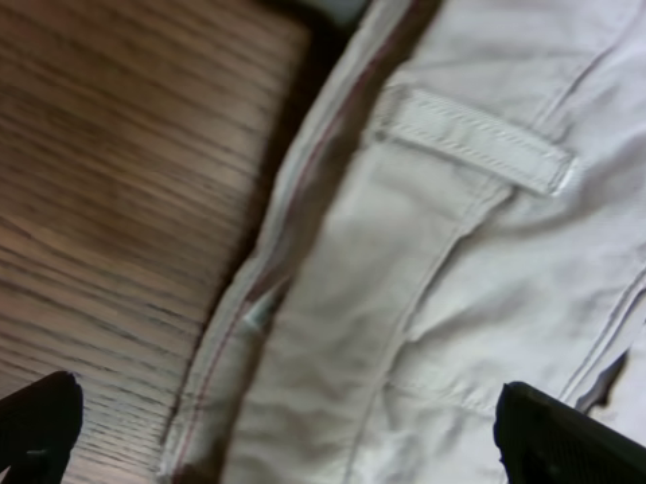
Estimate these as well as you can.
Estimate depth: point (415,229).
Approx. 123 mm
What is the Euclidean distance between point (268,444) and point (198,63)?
Approx. 123 mm
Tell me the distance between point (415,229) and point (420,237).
Approx. 3 mm
